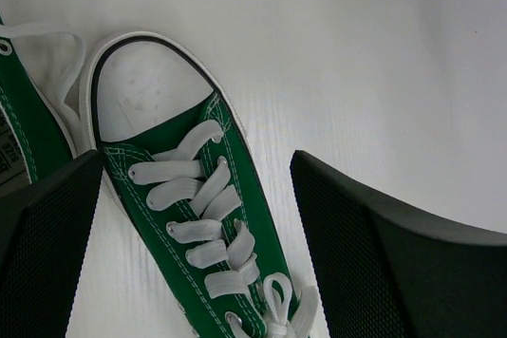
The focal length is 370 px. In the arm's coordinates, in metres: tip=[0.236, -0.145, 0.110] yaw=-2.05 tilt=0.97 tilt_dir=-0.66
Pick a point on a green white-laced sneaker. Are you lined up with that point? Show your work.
Green white-laced sneaker: at (161, 122)
Where the gripper would land if it went straight down: (174, 158)
Gap right in the picture ≈ -0.005 m
Gap up in the picture ≈ 0.019 m
Picture right, in the arm's axes = (cos(yaw), sin(yaw)) = (cos(-2.05), sin(-2.05)) = (-0.461, -0.887)
Picture up, in the arm's axes = (-sin(yaw), cos(yaw)) = (0.887, -0.461)
Move = gap right × picture right + gap up × picture up = -0.005 × (-0.461, -0.887) + 0.019 × (0.887, -0.461) = (0.019, -0.004) m
Target = tip + move = (0.236, -0.145) + (0.019, -0.004) = (0.255, -0.149) m
Length of the move = √(0.019² + (-0.004)²) = 0.019 m
Lined up (within 0.02 m)? 0.019 < 0.02, so yes
